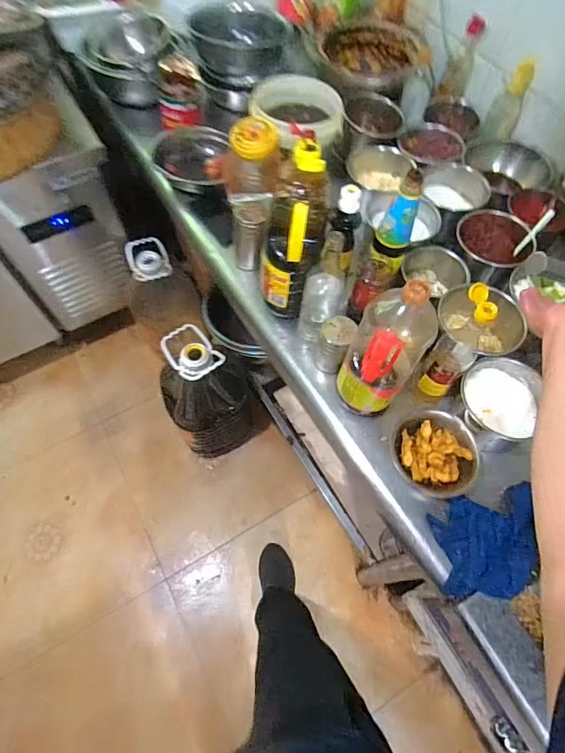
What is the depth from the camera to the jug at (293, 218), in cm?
74.4
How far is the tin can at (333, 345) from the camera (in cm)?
78.1
